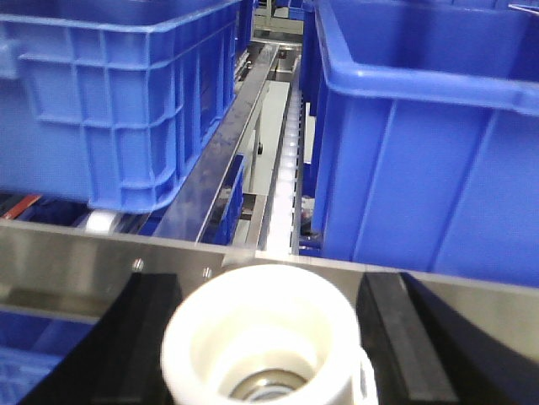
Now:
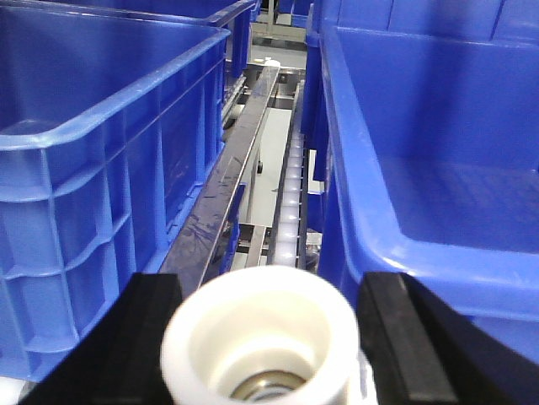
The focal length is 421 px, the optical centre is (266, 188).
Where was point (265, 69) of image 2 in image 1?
[267, 44]
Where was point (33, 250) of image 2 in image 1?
[132, 108]
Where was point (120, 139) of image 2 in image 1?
[180, 49]
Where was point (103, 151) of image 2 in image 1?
[172, 51]
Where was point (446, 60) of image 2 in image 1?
[416, 22]
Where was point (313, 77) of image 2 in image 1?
[309, 39]
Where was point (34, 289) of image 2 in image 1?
[129, 139]
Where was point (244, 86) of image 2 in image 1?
[248, 61]
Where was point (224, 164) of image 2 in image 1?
[238, 105]
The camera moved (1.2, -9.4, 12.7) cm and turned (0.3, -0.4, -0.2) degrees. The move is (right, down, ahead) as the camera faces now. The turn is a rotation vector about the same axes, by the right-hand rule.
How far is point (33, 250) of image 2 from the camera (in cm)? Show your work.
In image 1: (132, 108)
Lens distortion: small
Without the rotation = (132, 108) rotated by (-0.3, 0.4, 0.2) degrees = (136, 110)
Disparity in y = 110 − 250 = -140 px
Pixels from centre = 110 − 188 = -78 px
Depth = (focal length × move down − pixels from centre × move ahead) / disparity = (421 × (-9.4) − (-78) × 12.7) / (-140) = (-3957.4 − (-990.6)) / (-140) = -2966.8 / (-140) = 21.2 cm
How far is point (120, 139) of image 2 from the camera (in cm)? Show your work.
In image 1: (180, 49)
Lens distortion: small
Without the rotation = (180, 49) rotated by (-0.3, 0.4, 0.2) degrees = (184, 51)
Disparity in y = 51 − 139 = -88 px
Pixels from centre = 51 − 188 = -137 px
Depth = (focal length × move down − pixels from centre × move ahead) / disparity = (421 × (-9.4) − (-137) × 12.7) / (-88) = (-3957.4 − (-1739.9)) / (-88) = -2217.5 / (-88) = 25.2 cm
